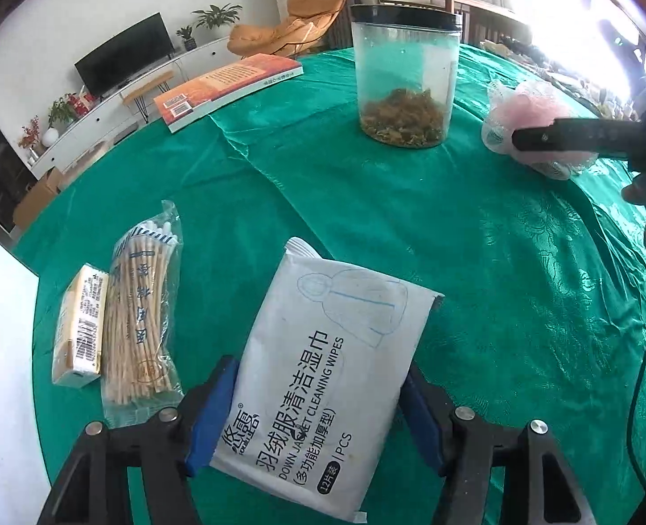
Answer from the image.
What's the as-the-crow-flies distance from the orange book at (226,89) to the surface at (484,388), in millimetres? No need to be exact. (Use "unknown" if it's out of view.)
407
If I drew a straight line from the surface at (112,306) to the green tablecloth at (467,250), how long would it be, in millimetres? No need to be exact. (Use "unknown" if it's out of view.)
219
